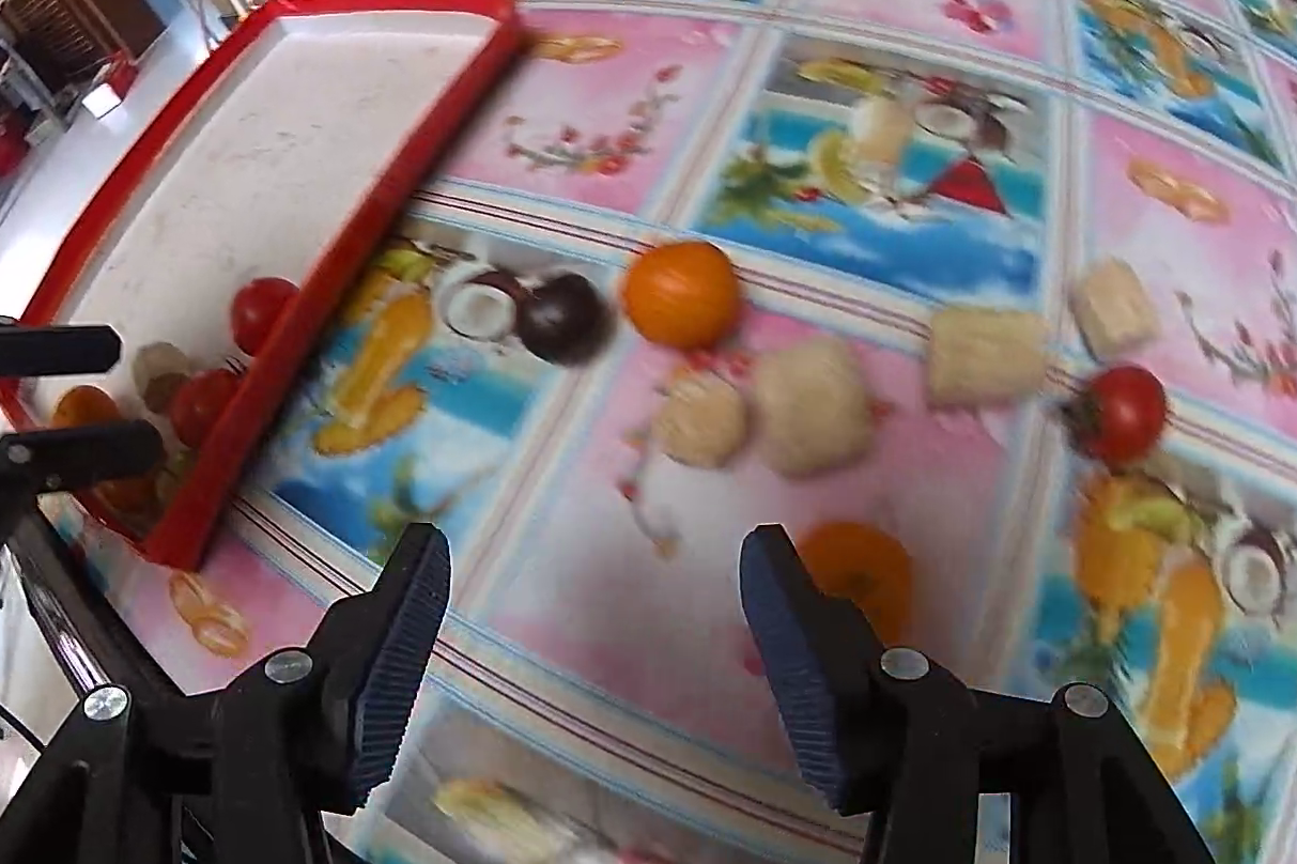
[request] Is the orange at <677, 291> small enough across to fit a 1.6 cm opening?
[reply] no
[request] Give me the direct distance from the red tomato at <207, 391> to the orange at <677, 291>. Reply in plain English.
[reply] Straight line: 17.0 cm.
[request] The orange at <677, 291> — depth? Reply in plain English.
[reply] I'd estimate 18.4 cm.
